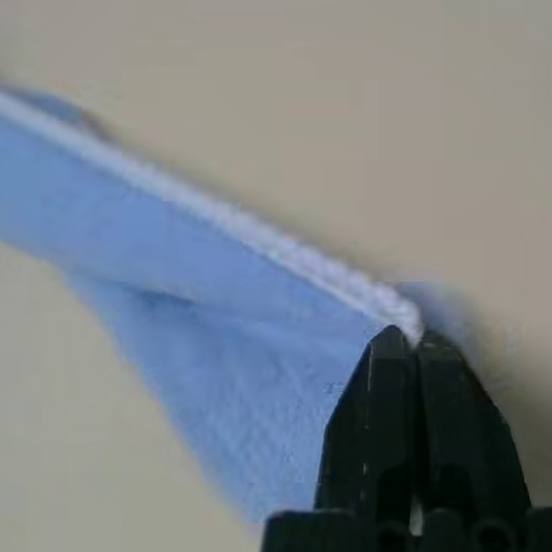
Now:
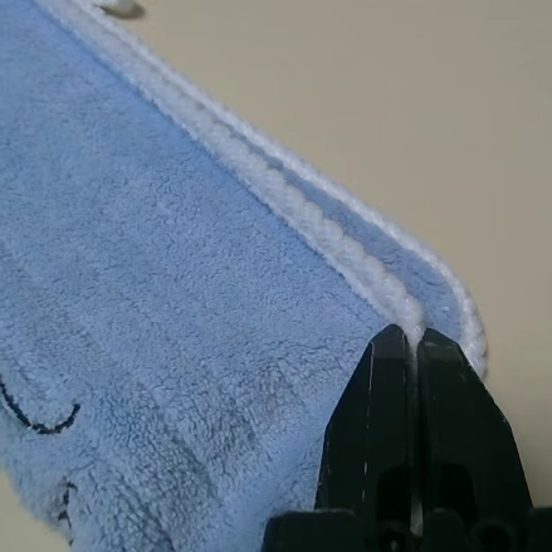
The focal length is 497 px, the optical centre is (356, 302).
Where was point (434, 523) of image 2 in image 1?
on the gripper
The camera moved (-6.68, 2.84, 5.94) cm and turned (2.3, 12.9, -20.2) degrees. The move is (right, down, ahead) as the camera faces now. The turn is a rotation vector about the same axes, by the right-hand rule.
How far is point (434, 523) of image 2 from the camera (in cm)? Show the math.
Match in image 1: it moves with the camera, so can't triangulate
Depth ≈ 6.6 cm
